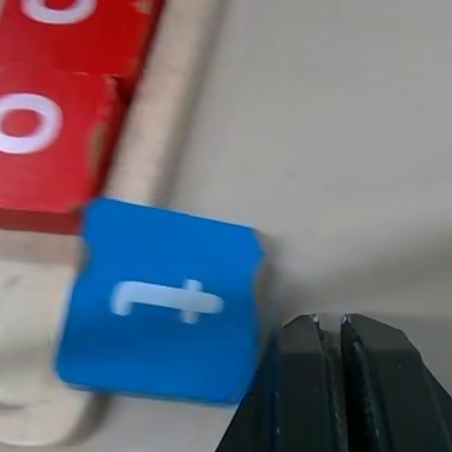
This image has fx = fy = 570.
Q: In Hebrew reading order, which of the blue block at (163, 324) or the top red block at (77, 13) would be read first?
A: The blue block
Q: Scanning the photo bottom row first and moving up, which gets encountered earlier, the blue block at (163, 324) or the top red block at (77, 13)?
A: The blue block
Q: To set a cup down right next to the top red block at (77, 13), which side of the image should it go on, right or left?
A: Left
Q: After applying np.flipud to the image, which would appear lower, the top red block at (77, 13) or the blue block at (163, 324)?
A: The top red block
